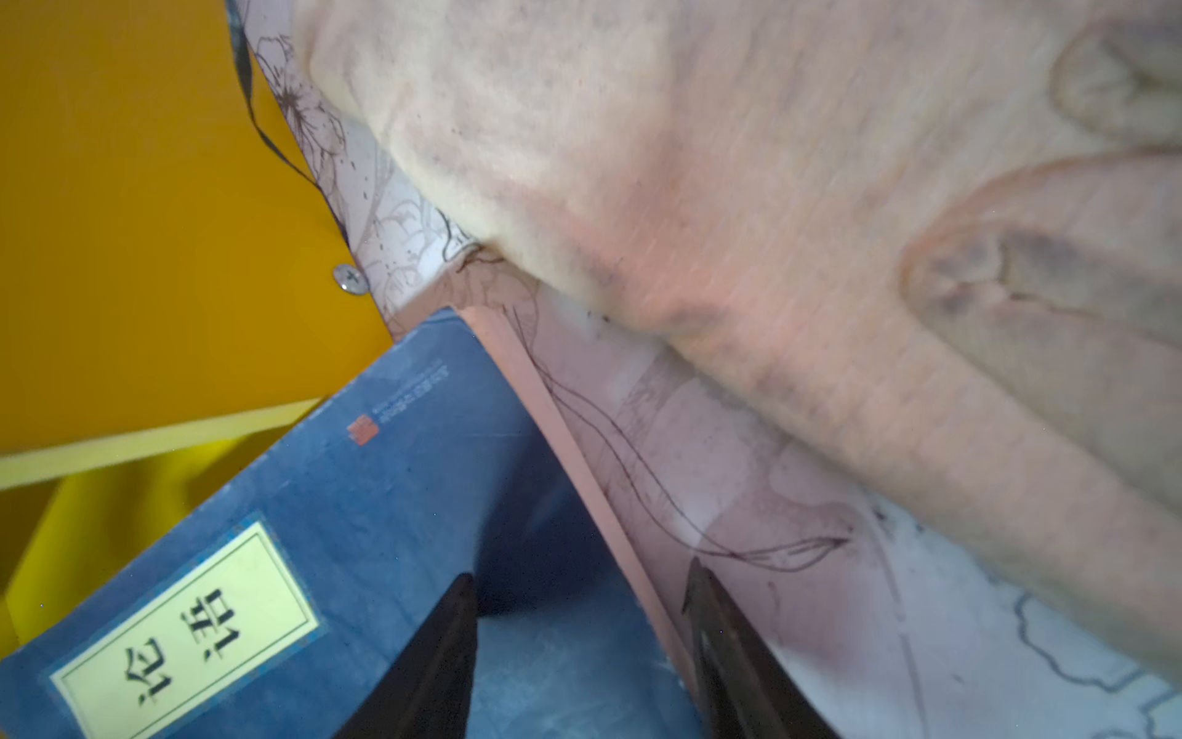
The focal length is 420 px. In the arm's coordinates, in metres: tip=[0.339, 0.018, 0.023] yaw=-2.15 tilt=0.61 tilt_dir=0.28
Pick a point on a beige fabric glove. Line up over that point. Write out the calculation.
Beige fabric glove: pixel (767, 223)
Where the gripper would land: (575, 597)
Offset right in the image ≈ 0.037 m
Offset up in the image ≈ 0.075 m
Image right, in the arm's axes = (cos(yaw), sin(yaw)) = (cos(-2.15), sin(-2.15)) = (-0.547, -0.837)
Image up, in the arm's axes = (-sin(yaw), cos(yaw)) = (0.837, -0.547)
Move = offset right * image right + offset up * image up = 0.037 * (-0.547, -0.837) + 0.075 * (0.837, -0.547) = (0.043, -0.072) m
New position = tip + move = (0.339, 0.018) + (0.043, -0.072) = (0.382, -0.054) m
Distance to move = sqrt(0.043^2 + (-0.072)^2) = 0.084 m
Lined up before the move (within 0.02 m)? 0.084 >= 0.02, so no
